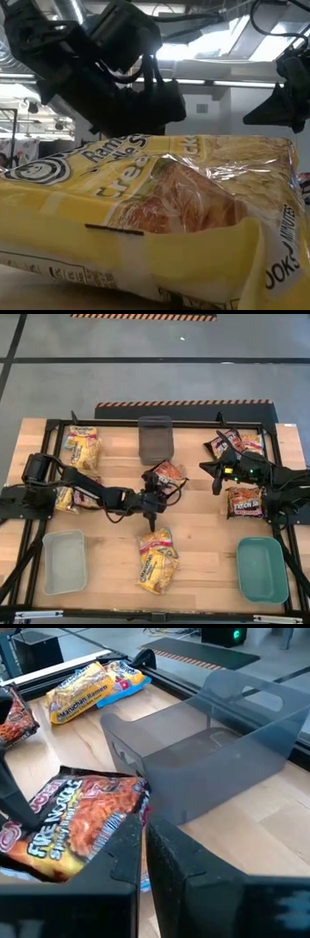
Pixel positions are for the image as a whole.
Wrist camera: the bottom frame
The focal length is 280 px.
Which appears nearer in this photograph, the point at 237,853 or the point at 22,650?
the point at 237,853

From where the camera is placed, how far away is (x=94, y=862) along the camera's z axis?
0.07 m

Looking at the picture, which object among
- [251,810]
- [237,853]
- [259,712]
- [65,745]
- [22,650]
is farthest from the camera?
[22,650]

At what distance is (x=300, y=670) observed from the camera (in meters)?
2.49

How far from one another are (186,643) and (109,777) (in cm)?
348.1

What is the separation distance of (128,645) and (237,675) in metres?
3.56

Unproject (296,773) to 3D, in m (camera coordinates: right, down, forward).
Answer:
(0.157, -0.011, 0.343)

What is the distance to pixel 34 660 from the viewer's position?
2.25 metres

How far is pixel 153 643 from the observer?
136.38 inches

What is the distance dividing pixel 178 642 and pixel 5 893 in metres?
3.79

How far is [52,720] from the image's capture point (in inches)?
18.40

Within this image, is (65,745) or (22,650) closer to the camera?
(65,745)

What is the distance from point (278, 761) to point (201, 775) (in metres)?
0.12

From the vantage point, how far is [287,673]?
2474 millimetres

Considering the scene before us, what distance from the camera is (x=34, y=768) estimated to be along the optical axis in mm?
388

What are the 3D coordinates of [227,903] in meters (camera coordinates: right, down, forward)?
(0.011, 0.019, 0.047)

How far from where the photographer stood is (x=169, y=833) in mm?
89
